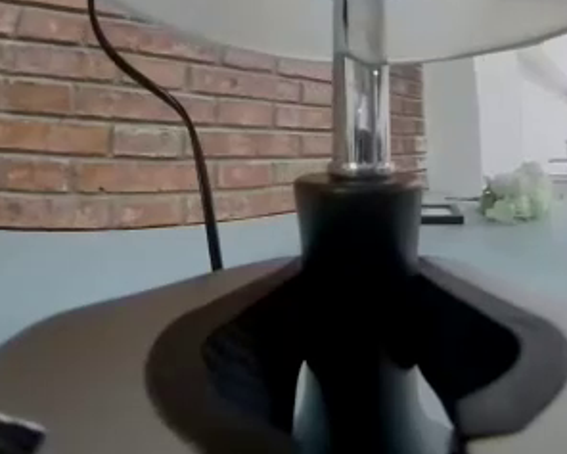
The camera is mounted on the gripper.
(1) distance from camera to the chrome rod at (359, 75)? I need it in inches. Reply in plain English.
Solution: Measured from the camera, the chrome rod at (359, 75) is 2.7 inches away.
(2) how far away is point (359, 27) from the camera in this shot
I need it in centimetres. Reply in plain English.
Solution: From the lens, point (359, 27) is about 6.4 centimetres away.
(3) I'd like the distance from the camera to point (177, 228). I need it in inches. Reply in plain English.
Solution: From the viewpoint of this photo, point (177, 228) is 20.2 inches away.
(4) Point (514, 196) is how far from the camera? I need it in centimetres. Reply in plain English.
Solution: Along the camera's viewing axis, point (514, 196) is 40.6 centimetres out.
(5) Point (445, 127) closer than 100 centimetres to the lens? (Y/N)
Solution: Y.
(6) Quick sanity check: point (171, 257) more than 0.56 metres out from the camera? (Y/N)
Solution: N.
